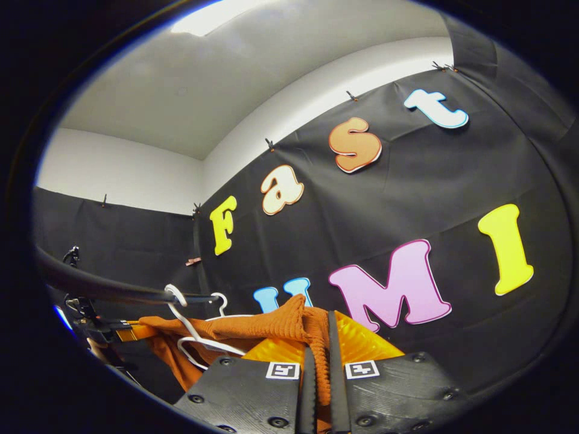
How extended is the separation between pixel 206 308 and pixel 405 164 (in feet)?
4.254

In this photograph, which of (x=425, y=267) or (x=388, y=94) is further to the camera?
(x=388, y=94)

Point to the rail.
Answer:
(95, 286)

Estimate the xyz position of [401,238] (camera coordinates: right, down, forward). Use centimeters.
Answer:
(32.1, 7.0, 48.8)

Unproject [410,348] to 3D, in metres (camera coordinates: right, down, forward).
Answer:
(0.347, 0.462, 0.368)

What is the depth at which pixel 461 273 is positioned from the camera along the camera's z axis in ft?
1.126

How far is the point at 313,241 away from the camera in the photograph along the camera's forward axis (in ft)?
2.246

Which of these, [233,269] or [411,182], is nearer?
[411,182]

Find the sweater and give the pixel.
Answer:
[258, 325]

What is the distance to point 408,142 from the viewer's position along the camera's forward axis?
1.782 ft

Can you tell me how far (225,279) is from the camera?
958 millimetres

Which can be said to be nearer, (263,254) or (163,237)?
(263,254)

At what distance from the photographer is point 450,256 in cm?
37.9

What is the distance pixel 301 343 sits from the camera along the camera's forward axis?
0.088m

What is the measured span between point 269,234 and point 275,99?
67.90 inches

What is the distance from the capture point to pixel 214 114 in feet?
5.763

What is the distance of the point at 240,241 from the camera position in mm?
936

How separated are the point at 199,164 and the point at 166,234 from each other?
1.386 meters

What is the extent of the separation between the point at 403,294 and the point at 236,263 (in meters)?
0.759

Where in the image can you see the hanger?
[192, 328]
